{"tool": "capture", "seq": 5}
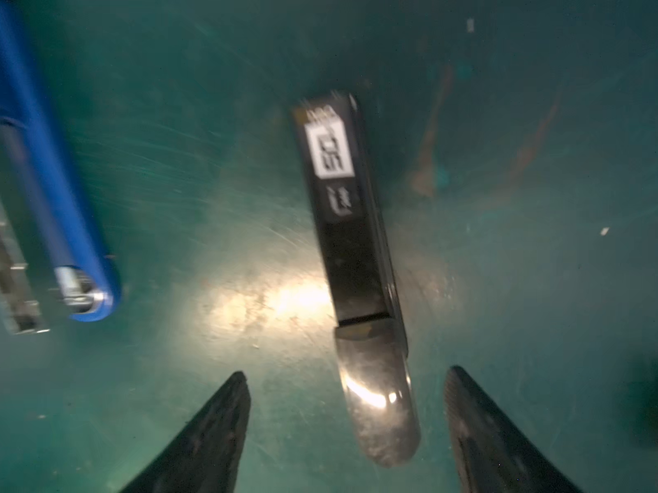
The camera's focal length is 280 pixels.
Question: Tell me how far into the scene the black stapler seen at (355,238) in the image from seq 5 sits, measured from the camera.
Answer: about 108 millimetres

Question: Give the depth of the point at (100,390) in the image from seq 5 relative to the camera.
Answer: about 207 millimetres

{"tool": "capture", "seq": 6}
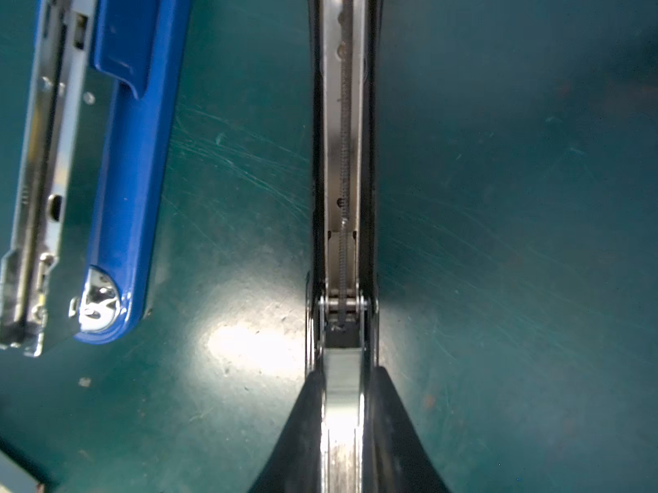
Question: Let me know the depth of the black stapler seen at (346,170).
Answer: about 95 millimetres

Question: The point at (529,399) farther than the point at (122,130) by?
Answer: about 24 millimetres

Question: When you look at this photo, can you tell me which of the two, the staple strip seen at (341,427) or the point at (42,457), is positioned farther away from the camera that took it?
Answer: the point at (42,457)

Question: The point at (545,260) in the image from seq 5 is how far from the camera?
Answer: about 145 millimetres

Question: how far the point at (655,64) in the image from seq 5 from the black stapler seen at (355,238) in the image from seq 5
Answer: about 150 millimetres

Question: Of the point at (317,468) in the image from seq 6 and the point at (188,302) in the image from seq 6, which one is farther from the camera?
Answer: the point at (188,302) in the image from seq 6

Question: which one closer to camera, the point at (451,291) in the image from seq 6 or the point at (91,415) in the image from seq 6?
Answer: the point at (451,291) in the image from seq 6

